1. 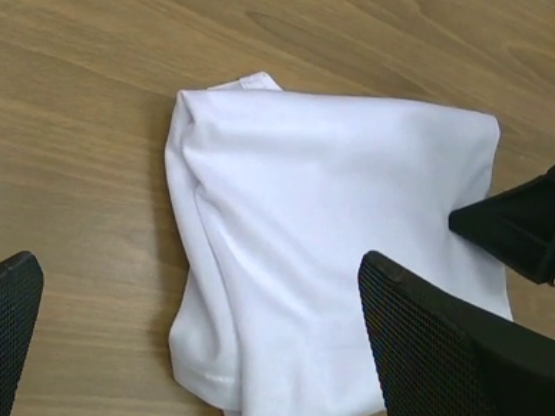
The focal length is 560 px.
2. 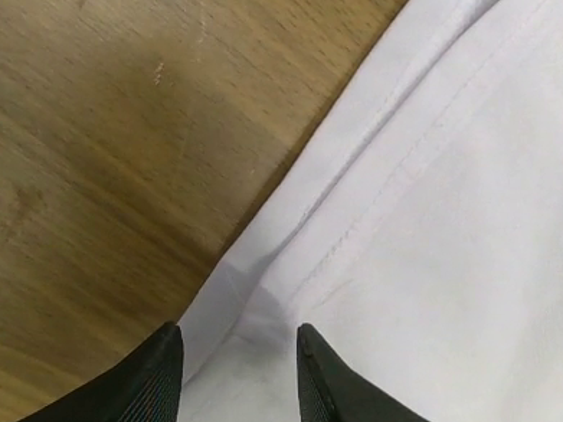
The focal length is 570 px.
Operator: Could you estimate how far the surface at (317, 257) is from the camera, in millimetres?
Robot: Roughly 165 millimetres.
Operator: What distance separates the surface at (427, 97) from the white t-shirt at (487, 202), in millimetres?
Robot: Roughly 39 millimetres.
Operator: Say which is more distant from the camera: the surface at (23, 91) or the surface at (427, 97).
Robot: The surface at (427, 97).
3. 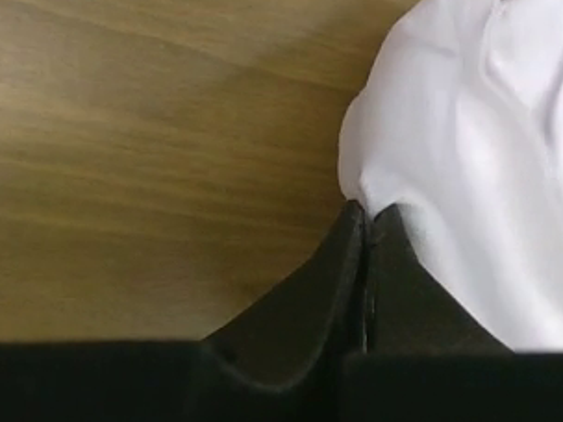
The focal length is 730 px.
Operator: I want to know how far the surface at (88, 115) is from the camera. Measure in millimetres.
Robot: Roughly 249 millimetres.
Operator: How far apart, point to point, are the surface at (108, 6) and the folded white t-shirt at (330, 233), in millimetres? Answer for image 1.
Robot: Roughly 173 millimetres.
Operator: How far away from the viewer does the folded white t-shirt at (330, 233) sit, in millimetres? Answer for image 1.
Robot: Roughly 322 millimetres.
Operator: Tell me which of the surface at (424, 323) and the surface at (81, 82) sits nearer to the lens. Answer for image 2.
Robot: The surface at (81, 82).
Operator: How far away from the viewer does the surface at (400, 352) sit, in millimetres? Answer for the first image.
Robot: Roughly 121 millimetres.
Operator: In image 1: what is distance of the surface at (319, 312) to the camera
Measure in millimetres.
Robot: Roughly 305 millimetres.
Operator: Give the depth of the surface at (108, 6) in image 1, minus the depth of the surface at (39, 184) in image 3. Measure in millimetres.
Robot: 42 millimetres.
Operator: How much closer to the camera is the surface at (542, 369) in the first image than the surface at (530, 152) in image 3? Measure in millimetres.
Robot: 206 millimetres.
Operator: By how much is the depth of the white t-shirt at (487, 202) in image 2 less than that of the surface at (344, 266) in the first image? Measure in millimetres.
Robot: 146 millimetres.
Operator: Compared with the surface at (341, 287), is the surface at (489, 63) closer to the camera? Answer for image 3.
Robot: Nope.
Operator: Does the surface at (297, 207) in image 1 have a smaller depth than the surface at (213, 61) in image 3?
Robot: Nope.
